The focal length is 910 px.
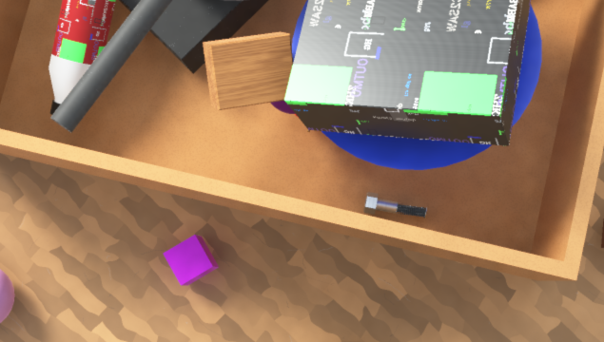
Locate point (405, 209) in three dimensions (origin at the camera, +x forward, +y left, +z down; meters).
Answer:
(0.911, -0.104, 0.039)

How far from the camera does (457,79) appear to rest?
0.70 m

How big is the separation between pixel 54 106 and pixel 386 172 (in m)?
0.34

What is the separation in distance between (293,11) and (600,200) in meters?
0.37

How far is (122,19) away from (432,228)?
0.40 metres

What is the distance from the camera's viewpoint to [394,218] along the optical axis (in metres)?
0.92

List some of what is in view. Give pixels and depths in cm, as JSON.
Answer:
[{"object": "cube", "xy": [190, 259], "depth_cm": 89.9}, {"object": "bolt", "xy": [390, 206], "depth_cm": 90.9}]

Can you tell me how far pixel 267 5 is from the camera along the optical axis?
95.9 cm

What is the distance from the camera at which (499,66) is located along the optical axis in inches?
27.27

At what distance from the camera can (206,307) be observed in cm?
92.8

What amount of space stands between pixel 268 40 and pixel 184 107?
0.20m

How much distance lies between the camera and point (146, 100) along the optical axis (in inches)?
37.64

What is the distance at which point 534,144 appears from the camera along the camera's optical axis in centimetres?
92.2

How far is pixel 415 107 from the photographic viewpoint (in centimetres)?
70.3

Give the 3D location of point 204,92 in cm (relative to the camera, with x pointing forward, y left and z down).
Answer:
(95.3, 10.3, -8.2)
